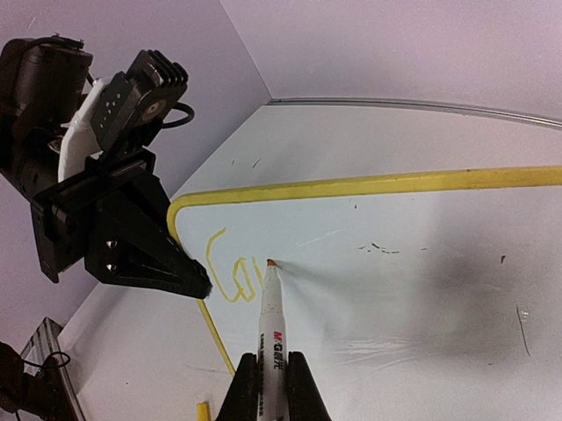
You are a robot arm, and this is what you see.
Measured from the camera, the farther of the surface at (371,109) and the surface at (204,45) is the surface at (204,45).
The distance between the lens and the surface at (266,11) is 0.55 meters.
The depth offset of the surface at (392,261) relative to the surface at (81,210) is -0.03 meters.
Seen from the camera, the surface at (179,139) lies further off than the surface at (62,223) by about 0.50 meters.
